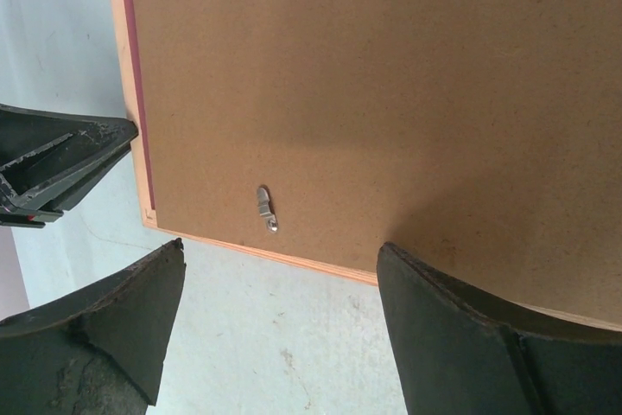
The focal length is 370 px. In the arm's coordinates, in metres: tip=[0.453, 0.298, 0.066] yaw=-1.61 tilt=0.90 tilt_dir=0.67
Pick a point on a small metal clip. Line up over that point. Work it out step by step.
Small metal clip: at (263, 198)
Where the gripper would land: (322, 231)
Error right in the picture ≈ -0.034 m
Error up in the picture ≈ 0.011 m
Picture right, in the arm's axes = (cos(yaw), sin(yaw)) = (cos(-1.61), sin(-1.61)) = (-0.039, -0.999)
Picture up, in the arm's axes = (-sin(yaw), cos(yaw)) = (0.999, -0.039)
Move = error right × picture right + error up × picture up = -0.034 × (-0.039, -0.999) + 0.011 × (0.999, -0.039) = (0.012, 0.034) m
Goal = tip + move = (0.453, 0.298) + (0.012, 0.034) = (0.465, 0.332) m
Distance to move = √(0.012² + 0.034²) = 0.036 m
Lined up to begin with (within 0.02 m)? 0.036 ≥ 0.02, so no
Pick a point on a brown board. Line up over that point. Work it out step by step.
Brown board: at (432, 121)
Where the gripper would land: (322, 231)
Error right in the picture ≈ 0.045 m
Error up in the picture ≈ 0.051 m
Picture right, in the arm's axes = (cos(yaw), sin(yaw)) = (cos(-1.61), sin(-1.61)) = (-0.039, -0.999)
Picture up, in the arm's axes = (-sin(yaw), cos(yaw)) = (0.999, -0.039)
Move = error right × picture right + error up × picture up = 0.045 × (-0.039, -0.999) + 0.051 × (0.999, -0.039) = (0.049, -0.047) m
Goal = tip + move = (0.453, 0.298) + (0.049, -0.047) = (0.502, 0.251) m
Distance to move = √(0.049² + (-0.047)²) = 0.068 m
Lined up to begin with (within 0.02 m)? 0.068 ≥ 0.02, so no
